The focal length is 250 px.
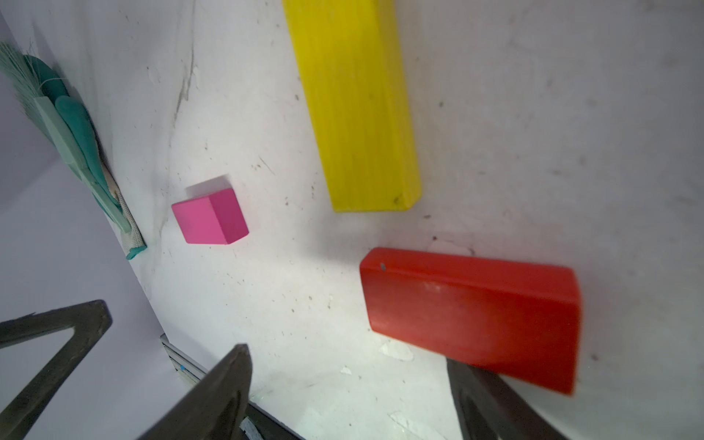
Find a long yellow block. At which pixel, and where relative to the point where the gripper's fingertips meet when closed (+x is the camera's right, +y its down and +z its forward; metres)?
(354, 102), offset (0.001, -0.080, -0.026)

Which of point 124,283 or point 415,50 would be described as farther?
point 124,283

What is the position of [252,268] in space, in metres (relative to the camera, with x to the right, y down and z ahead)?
(-0.064, 0.033, 0.167)

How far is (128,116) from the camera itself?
199 mm

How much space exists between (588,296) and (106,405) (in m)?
0.674

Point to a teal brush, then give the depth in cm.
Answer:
(76,145), 26.2 cm

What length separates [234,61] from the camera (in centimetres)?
11.1

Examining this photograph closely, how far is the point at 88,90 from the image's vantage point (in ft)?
0.771

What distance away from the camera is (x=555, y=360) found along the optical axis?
6.3 cm

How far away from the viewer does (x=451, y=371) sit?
9.4 centimetres

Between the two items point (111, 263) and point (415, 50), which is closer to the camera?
point (415, 50)

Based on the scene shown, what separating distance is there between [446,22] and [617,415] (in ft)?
0.376

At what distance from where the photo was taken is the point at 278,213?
0.130 metres

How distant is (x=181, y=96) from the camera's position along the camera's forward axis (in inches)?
5.72

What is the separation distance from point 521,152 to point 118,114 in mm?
290

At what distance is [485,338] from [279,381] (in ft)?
0.636

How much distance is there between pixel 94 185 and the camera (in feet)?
0.936

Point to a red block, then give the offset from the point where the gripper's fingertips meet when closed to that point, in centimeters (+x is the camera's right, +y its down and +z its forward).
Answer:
(472, 316), offset (3.6, -2.3, -2.4)

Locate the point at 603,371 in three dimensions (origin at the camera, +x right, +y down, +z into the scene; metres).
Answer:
(0.073, 0.042, 0.070)

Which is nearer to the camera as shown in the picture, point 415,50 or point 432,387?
point 415,50
